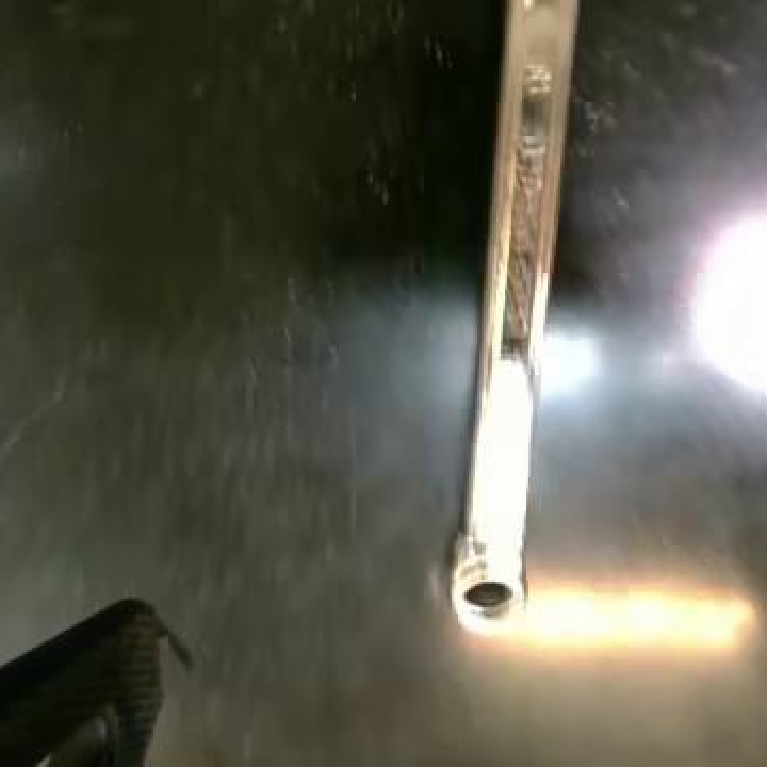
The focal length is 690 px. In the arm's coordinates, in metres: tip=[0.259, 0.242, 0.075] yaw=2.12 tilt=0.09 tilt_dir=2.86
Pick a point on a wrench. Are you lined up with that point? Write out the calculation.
Wrench: at (514, 320)
Spot straight below the gripper: (478, 420)
Gap right in the picture ≈ 0.009 m
Gap up in the picture ≈ 0.024 m
Picture right, in the arm's axes = (cos(yaw), sin(yaw)) = (cos(2.12), sin(2.12)) = (-0.522, 0.853)
Picture up, in the arm's axes = (-sin(yaw), cos(yaw)) = (-0.853, -0.522)
Move = gap right · picture right + gap up · picture up = 0.009 · (-0.522, 0.853) + 0.024 · (-0.853, -0.522) = (-0.025, -0.005) m
Target = tip + move = (0.259, 0.242) + (-0.025, -0.005) = (0.234, 0.237) m
Length of the move = √((-0.025)² + (-0.005)²) = 0.025 m
Lined up (within 0.02 m)? 0.025 ≥ 0.02, so no
